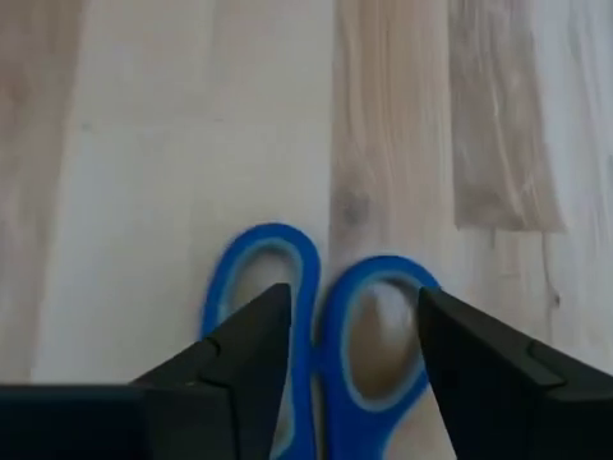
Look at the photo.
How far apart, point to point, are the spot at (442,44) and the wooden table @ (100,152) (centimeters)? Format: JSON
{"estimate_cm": 13.1}
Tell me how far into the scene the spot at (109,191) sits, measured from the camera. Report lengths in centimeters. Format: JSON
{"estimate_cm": 13.9}
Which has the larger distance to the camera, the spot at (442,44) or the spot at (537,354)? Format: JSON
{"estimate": "spot at (442,44)"}
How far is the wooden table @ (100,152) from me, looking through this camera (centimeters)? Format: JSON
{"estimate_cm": 14.1}
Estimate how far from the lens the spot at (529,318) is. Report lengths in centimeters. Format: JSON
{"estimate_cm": 13.9}
